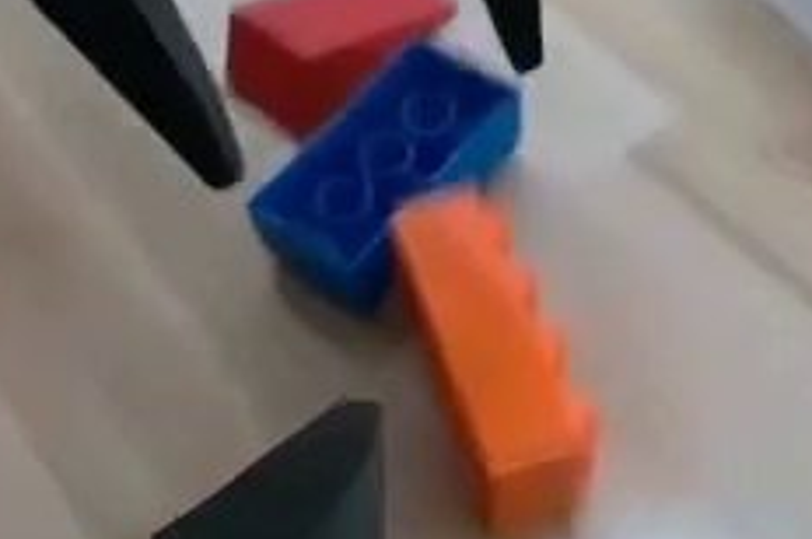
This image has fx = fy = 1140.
Q1. how wide would u say the orange block at pixel <523, 421> is
(a) 2.5 cm (b) 5.1 cm
A1. (a) 2.5 cm

Q2. Which one's further back, the orange block at pixel <523, 421> or the blue block at pixel <425, 134>?
(a) the orange block (b) the blue block
A2. (b) the blue block

